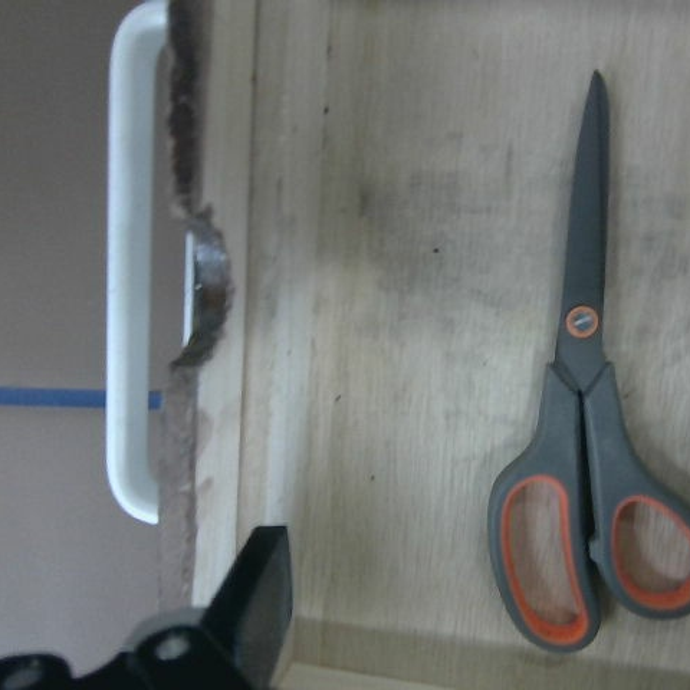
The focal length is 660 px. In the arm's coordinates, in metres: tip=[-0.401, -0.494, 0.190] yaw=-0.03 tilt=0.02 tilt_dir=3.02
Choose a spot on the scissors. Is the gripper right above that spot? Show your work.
Scissors: pixel (581, 460)
Spot straight below the gripper: (476, 488)
Error right in the image ≈ 0.035 m
Error up in the image ≈ 0.013 m
Image right, in the arm's axes = (cos(yaw), sin(yaw)) = (cos(-0.03), sin(-0.03)) = (1.000, -0.030)
Image up, in the arm's axes = (-sin(yaw), cos(yaw)) = (0.030, 1.000)
Move = error right * image right + error up * image up = 0.035 * (1.000, -0.030) + 0.013 * (0.030, 1.000) = (0.035, 0.012) m
New position = tip + move = (-0.401, -0.494) + (0.035, 0.012) = (-0.366, -0.482) m
Distance to move = sqrt(0.035^2 + 0.012^2) = 0.037 m
Lined up (within 0.02 m)? 0.037 >= 0.02, so no
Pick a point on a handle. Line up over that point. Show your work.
Handle: pixel (549, 467)
Spot straight below the gripper: (476, 488)
Error right in the image ≈ 0.024 m
Error up in the image ≈ 0.011 m
Image right, in the arm's axes = (cos(yaw), sin(yaw)) = (cos(-0.03), sin(-0.03)) = (1.000, -0.030)
Image up, in the arm's axes = (-sin(yaw), cos(yaw)) = (0.030, 1.000)
Move = error right * image right + error up * image up = 0.024 * (1.000, -0.030) + 0.011 * (0.030, 1.000) = (0.024, 0.010) m
New position = tip + move = (-0.401, -0.494) + (0.024, 0.010) = (-0.377, -0.484) m
Distance to move = sqrt(0.024^2 + 0.010^2) = 0.026 m
Already lined up (within 0.02 m)? 0.026 >= 0.02, so no
